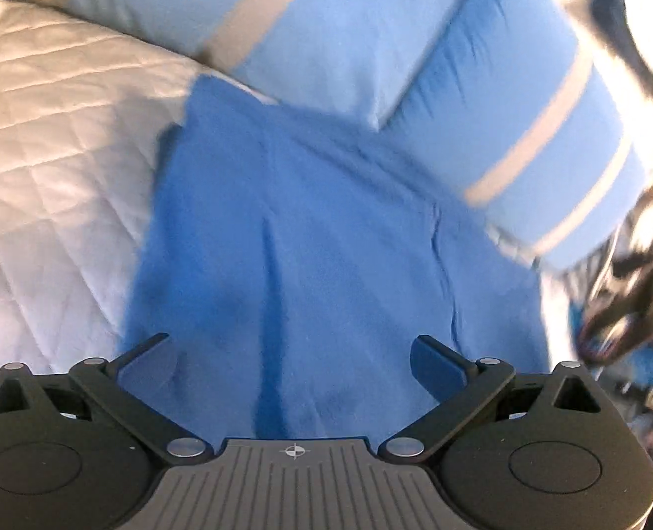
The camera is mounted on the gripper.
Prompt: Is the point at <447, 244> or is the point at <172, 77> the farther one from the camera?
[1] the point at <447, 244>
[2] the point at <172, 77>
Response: 1

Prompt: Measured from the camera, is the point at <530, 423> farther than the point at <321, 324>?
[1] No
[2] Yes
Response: 1

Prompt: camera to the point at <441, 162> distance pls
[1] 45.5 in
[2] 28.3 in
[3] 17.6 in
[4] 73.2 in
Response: 3

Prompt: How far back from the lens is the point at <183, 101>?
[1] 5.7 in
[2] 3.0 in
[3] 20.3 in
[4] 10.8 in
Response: 4

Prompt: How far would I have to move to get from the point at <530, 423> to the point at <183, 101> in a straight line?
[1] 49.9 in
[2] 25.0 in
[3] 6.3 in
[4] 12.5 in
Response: 4

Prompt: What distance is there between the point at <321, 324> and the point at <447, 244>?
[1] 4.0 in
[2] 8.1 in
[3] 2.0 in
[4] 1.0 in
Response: 2

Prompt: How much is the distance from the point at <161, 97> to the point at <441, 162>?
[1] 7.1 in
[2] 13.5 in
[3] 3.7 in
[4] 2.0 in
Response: 2

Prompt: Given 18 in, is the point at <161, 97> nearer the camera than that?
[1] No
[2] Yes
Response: 2

